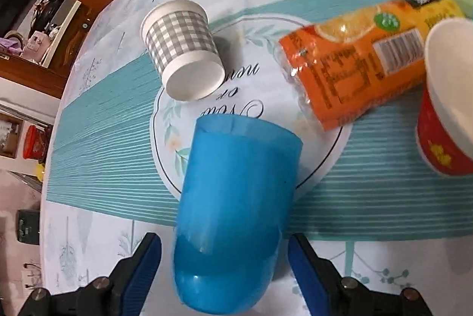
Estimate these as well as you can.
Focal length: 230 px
Sweeping your eyes across this photo in one direction, from which side, left or right, should you start so that the blue plastic cup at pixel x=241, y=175 is seen before the orange packet at pixel x=352, y=62?
left
If this photo were flipped horizontally, left to right, would the blue plastic cup be on the right or left side of the orange packet at pixel x=352, y=62?
right
Treated as a south-up map, would the blue plastic cup lie to the south of the orange packet at pixel x=352, y=62?
no
